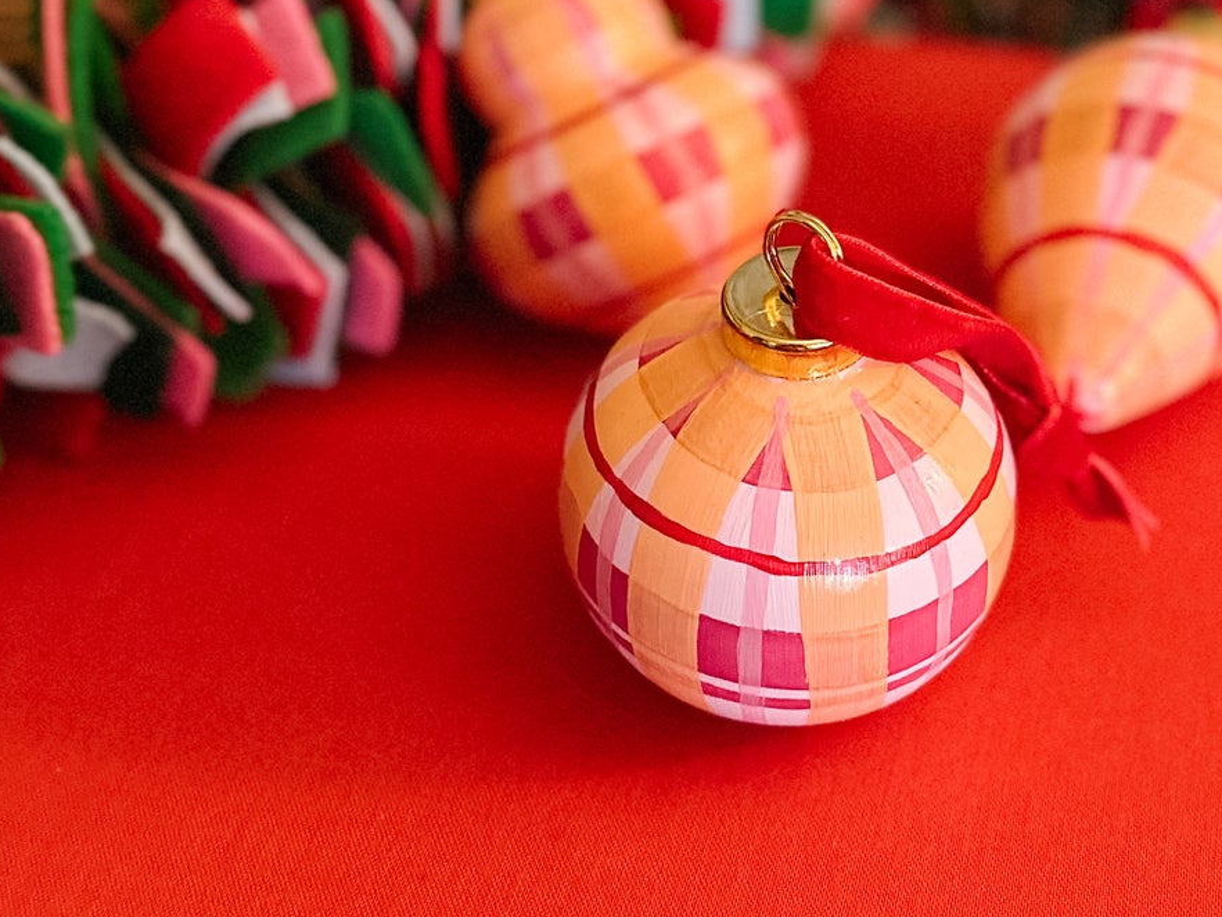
From the viewpoint of this photo, the gold ornament cap located at <775, 306> is 356 mm away.
The round plaid ornament located at <786, 509> has a depth from the camera of 349 mm.
The Euclidean distance from the round plaid ornament located at <786, 509> to the red velvet ribbon located at <967, 330> measures 37 mm.
The scene depth at the teardrop shaped ornament located at <1152, 215> is 418 mm.
